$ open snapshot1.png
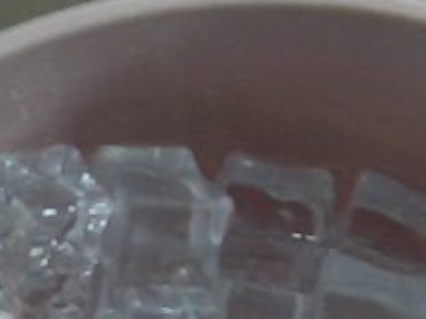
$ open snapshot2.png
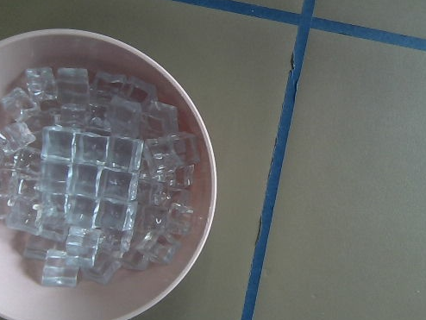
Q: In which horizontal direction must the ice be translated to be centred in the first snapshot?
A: left
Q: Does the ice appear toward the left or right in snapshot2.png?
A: left
